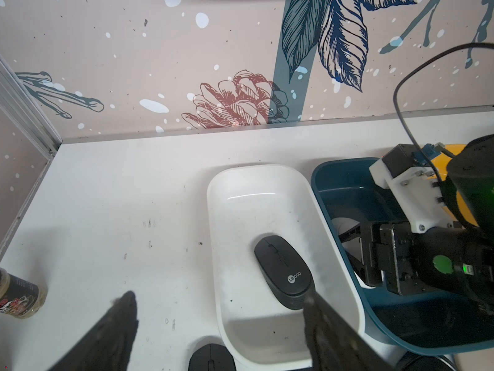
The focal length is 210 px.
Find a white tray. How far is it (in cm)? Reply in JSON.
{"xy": [262, 201], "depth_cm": 38.4}
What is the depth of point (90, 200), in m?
0.399
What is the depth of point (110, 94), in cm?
46.4
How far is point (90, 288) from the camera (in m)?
0.308
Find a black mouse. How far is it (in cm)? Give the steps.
Location: (285, 269)
Edges: (267, 282), (304, 261)
Apparent size = √((304 - 267)² + (282 - 261)²) = 43 px
Physical size ≈ 5.9 cm
Depth = focal length · physical size / apparent size = 210 · 5.9 / 43 = 28.8 cm
